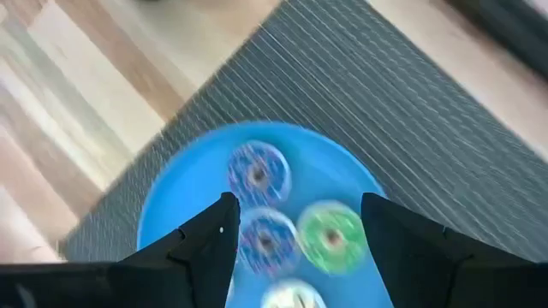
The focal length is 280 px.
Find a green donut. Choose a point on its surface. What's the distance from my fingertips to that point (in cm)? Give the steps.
Where the fingertips would meet: pixel (303, 205), depth ~ 10.9 cm
Green donut: pixel (331, 233), depth ~ 19.1 cm
Ahead = object depth - fingertip depth = 19.1 - 10.9 = 8.2 cm
Right of the fingertips ~ 2.7 cm
Down from the fingertips ~ 3.3 cm
Distance = sqrt(ahead**2 + right**2 + down**2) = sqrt(8.2**2 + 2.7**2 + 3.3**2) = 9.2 cm
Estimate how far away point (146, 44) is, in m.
0.24
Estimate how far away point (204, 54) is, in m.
0.23
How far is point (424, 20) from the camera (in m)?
0.20
